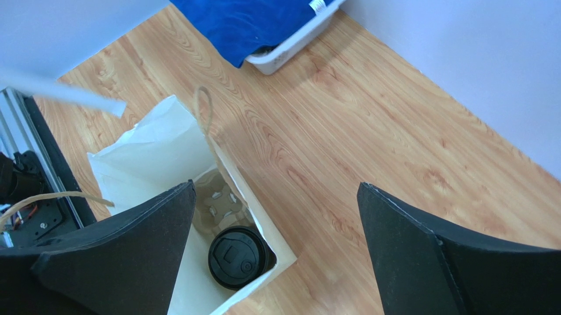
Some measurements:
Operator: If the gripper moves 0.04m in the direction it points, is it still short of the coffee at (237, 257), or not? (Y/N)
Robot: Y
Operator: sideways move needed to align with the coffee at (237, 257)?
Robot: Left 0.055m
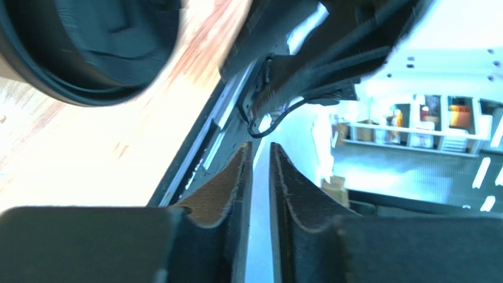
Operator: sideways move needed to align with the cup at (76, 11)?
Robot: Left 0.063m
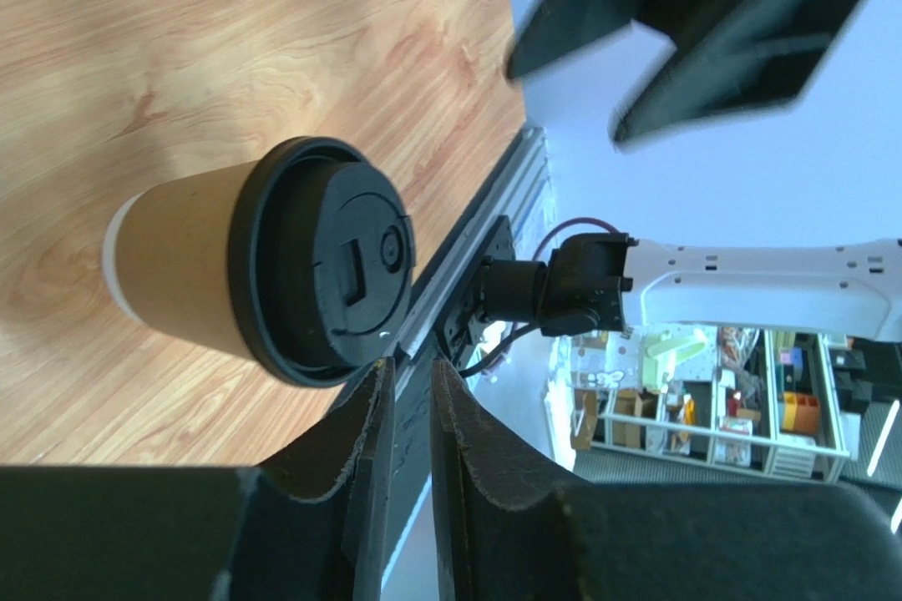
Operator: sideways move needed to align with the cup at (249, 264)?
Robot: Left 0.049m
